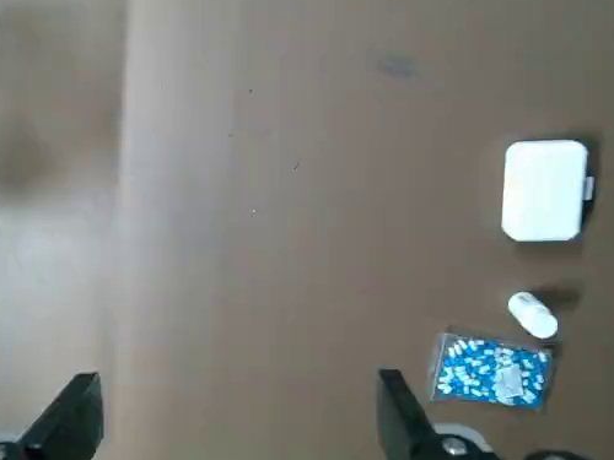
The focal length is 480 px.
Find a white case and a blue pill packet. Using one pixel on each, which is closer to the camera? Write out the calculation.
White case: at (547, 190), depth ≈ 50.7 cm
Blue pill packet: at (491, 371), depth ≈ 58.6 cm
Comparison: 50.7 < 58.6
Closer to the camera: white case
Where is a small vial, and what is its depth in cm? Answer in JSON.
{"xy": [532, 313], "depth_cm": 53.5}
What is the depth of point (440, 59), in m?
0.514
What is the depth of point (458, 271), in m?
0.571
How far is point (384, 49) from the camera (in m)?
0.517
